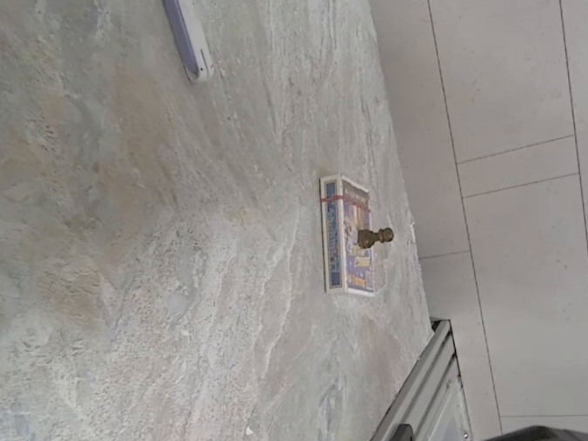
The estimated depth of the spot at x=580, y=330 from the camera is 70.3 cm.
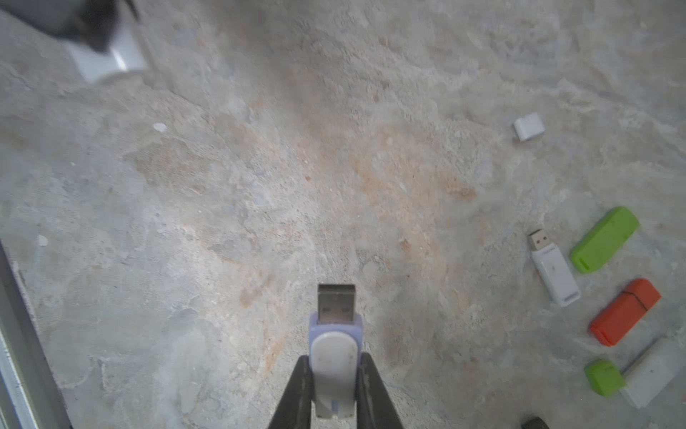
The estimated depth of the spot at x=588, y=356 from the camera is 18.3 cm.
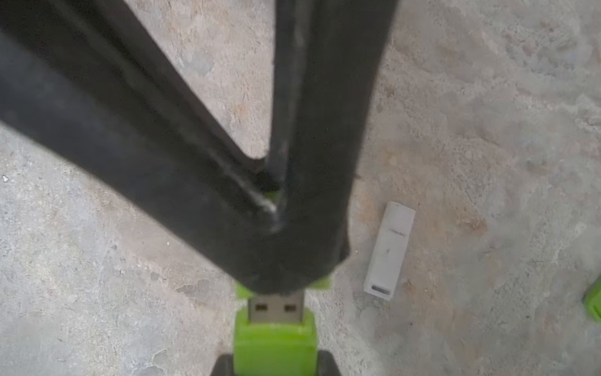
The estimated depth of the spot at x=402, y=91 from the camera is 26.2 cm.
